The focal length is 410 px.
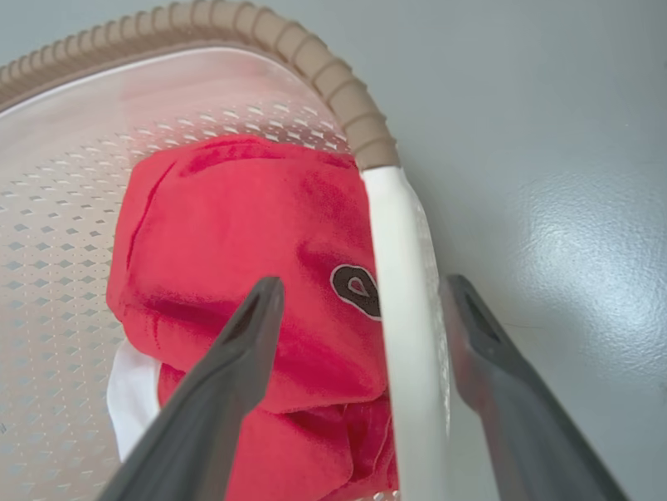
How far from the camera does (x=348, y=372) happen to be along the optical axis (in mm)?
165

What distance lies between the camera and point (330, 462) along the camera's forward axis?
0.603 feet

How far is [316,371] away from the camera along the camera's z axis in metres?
0.166

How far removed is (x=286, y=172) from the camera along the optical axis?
0.162 meters

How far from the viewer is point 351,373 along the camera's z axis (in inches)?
6.51

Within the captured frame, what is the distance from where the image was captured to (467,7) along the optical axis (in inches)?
7.41

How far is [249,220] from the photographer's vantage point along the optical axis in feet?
0.534

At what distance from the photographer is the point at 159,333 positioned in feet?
0.583
